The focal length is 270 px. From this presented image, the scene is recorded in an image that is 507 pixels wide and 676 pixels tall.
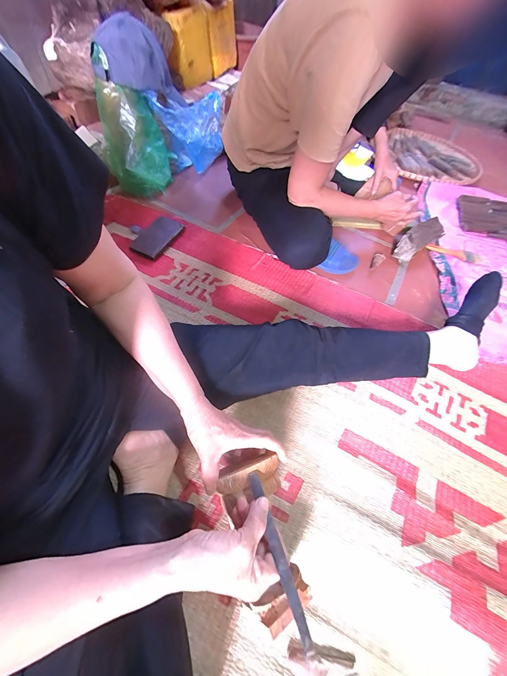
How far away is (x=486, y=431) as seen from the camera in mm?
510

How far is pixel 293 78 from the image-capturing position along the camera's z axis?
0.510 meters

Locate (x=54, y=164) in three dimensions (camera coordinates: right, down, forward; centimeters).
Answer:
(-14.5, -12.7, 19.5)

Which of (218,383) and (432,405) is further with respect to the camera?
(432,405)

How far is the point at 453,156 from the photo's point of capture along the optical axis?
1.082 m

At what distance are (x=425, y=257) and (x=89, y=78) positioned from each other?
3.435ft

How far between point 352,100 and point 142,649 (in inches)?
31.19

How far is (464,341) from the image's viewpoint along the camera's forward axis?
55.6 centimetres

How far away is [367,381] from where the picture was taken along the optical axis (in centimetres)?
55.7

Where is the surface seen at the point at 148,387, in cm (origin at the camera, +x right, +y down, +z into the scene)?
(-15.4, 7.3, 39.3)

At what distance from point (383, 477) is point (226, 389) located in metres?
0.312

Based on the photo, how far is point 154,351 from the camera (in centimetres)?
36.2

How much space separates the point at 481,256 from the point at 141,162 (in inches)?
39.54

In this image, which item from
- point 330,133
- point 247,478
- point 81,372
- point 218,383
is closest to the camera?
point 81,372

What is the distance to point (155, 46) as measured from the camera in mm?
621

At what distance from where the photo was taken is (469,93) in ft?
4.342

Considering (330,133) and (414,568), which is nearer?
(414,568)

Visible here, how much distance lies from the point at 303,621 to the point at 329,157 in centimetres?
71.7

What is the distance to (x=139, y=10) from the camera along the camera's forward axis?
0.693 metres

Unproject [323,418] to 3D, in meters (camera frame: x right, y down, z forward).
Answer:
(0.136, 0.156, 0.514)

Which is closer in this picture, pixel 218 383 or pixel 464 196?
pixel 218 383

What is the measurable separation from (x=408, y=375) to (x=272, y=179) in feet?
1.892

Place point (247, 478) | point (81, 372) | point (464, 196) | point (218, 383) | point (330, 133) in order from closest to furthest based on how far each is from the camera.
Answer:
point (81, 372), point (247, 478), point (218, 383), point (330, 133), point (464, 196)
